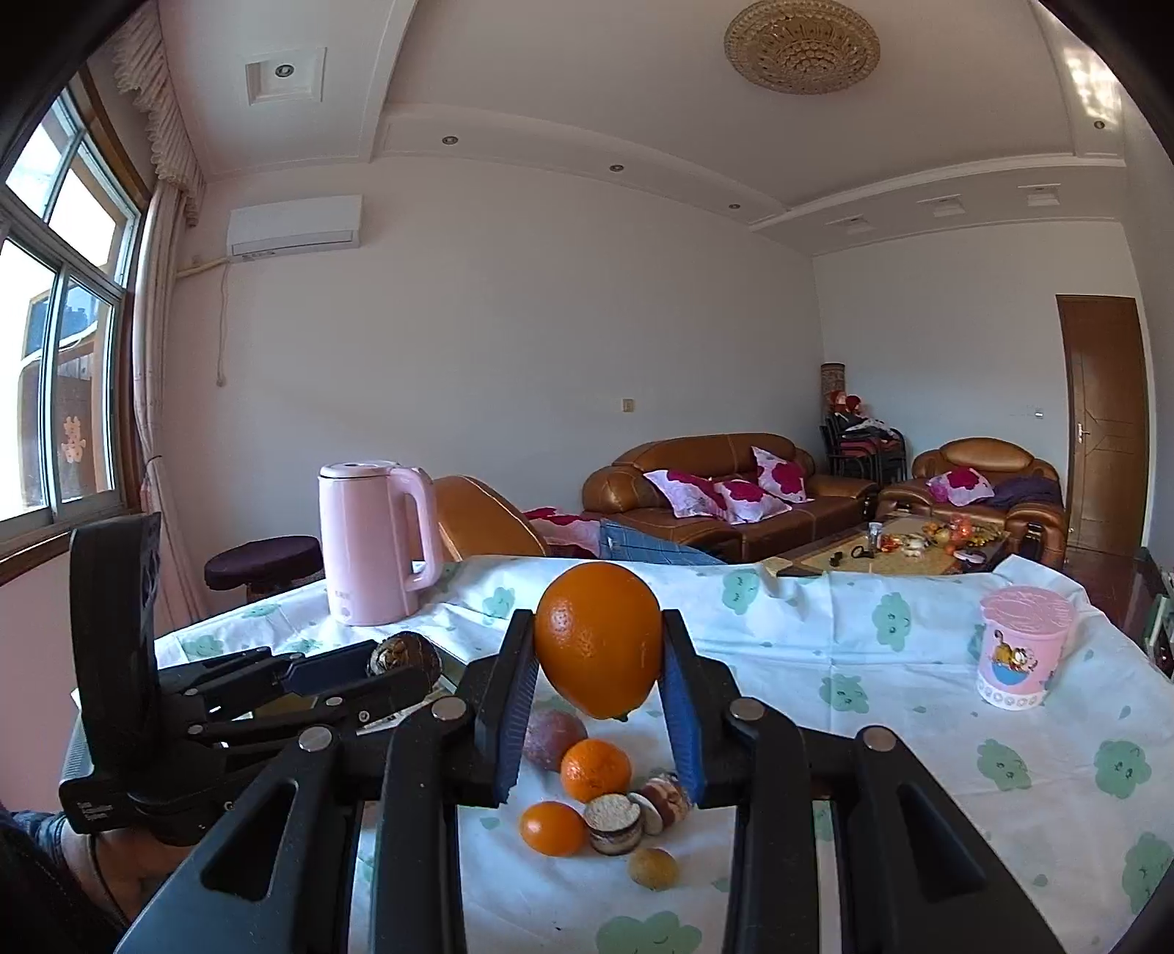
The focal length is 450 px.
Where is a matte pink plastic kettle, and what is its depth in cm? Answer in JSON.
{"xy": [373, 584], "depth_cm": 55.4}
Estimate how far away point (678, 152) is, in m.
2.41
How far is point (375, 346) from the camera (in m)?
2.17
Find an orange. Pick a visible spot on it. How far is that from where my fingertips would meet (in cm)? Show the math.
Where the fingertips would meet: at (596, 629), depth ≈ 12.9 cm
Orange: at (596, 621), depth ≈ 10.4 cm
Ahead = object depth − fingertip depth = 10.4 − 12.9 = -2.5 cm
Right of the fingertips ≈ 0.0 cm
Down from the fingertips ≈ -0.9 cm
Distance = √(ahead² + right² + down²) = √((-2.5)² + 0.0² + (-0.9)²) = 2.7 cm
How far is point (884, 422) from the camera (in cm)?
362.2
